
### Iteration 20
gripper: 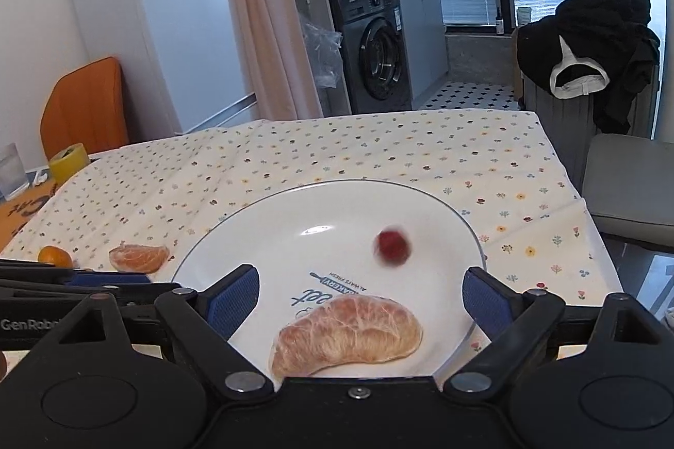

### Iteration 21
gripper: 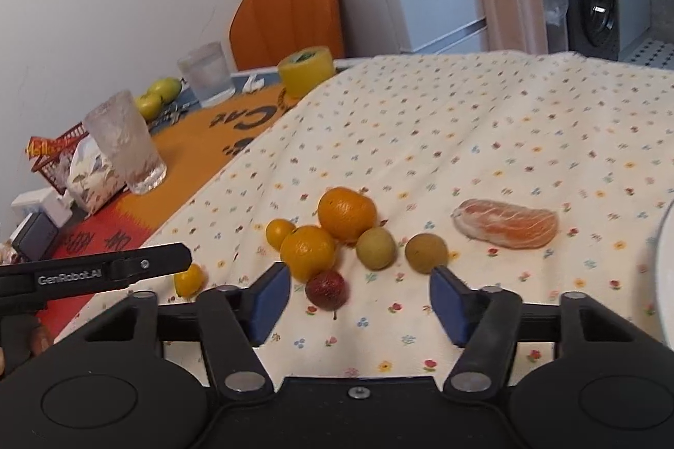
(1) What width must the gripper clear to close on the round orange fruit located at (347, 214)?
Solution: The breadth of the round orange fruit located at (347, 214) is about 4.1 cm.
